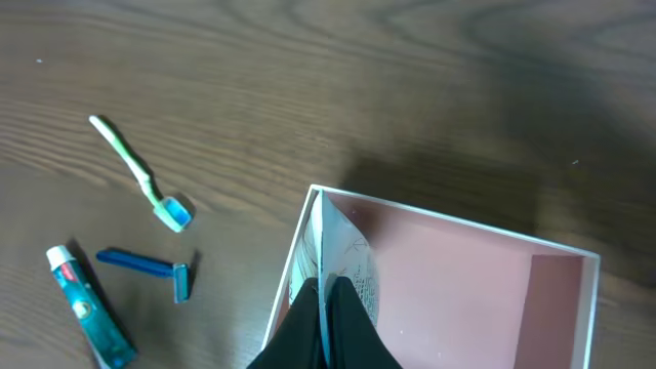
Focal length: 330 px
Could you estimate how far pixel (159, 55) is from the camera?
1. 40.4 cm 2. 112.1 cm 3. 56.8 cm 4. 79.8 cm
1. 40.4 cm
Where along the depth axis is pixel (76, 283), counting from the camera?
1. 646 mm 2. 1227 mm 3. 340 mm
3. 340 mm
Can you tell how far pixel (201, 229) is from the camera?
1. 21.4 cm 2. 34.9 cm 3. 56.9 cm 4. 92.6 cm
2. 34.9 cm
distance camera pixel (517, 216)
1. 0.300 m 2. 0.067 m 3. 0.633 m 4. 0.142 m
1. 0.300 m
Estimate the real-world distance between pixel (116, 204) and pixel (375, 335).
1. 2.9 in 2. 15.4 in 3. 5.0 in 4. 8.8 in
2. 15.4 in
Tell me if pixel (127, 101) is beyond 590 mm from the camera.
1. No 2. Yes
1. No
